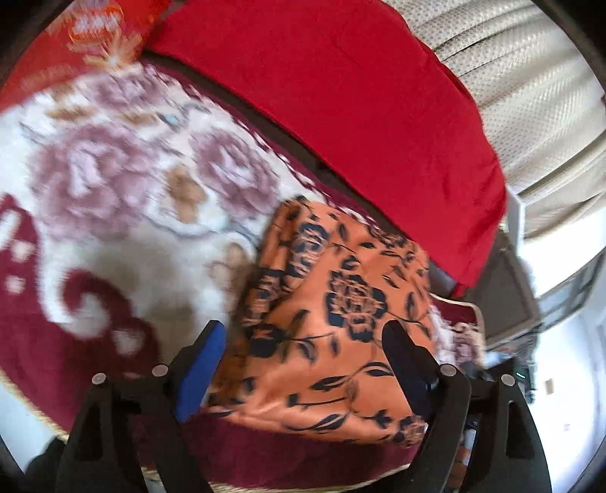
What's the additional depth of the plush floral rug at (125, 182) compared with pixel (161, 361)? (Unit: metres)
0.021m
Measure the straight-line distance from the plush floral rug at (125, 182) to pixel (192, 371). (Unit: metres)
0.164m
how far past pixel (192, 371) is pixel (479, 324), depth-wise
(Unit: metres)
0.571m
